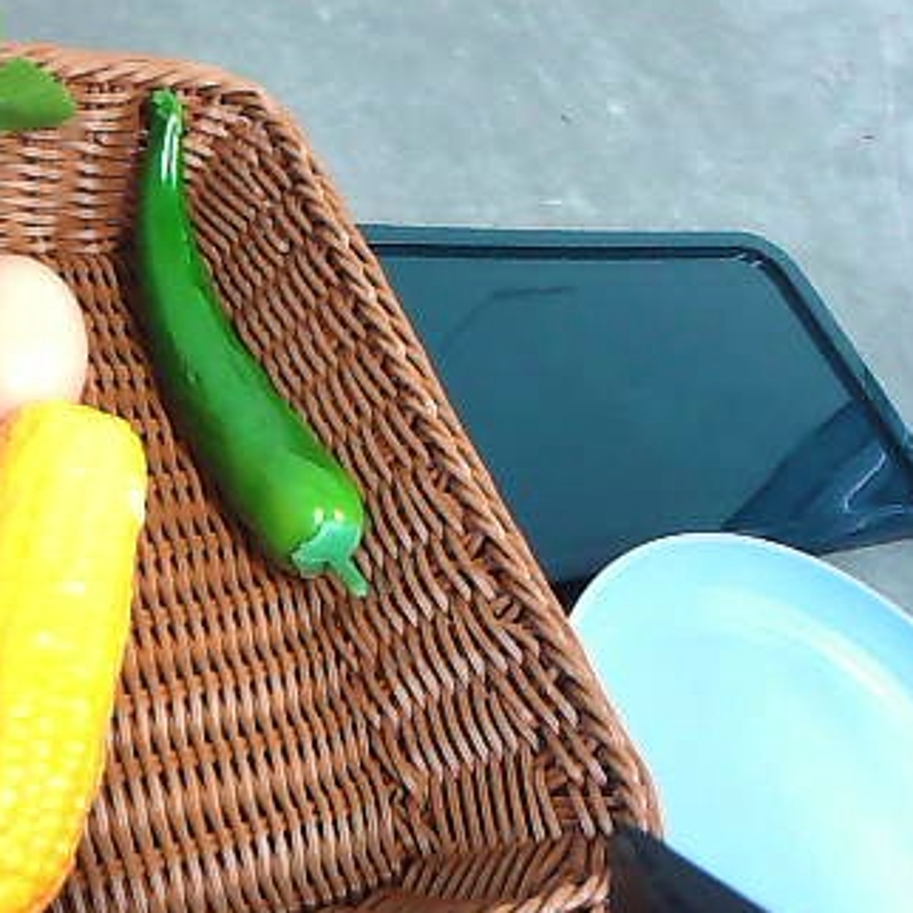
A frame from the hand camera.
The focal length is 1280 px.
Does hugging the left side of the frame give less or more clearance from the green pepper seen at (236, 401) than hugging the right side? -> less
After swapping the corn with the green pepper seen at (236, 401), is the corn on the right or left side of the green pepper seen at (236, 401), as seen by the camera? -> right
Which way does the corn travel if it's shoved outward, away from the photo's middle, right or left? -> left
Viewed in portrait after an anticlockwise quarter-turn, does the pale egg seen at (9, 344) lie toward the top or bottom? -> bottom
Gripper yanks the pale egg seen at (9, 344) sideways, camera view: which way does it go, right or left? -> right
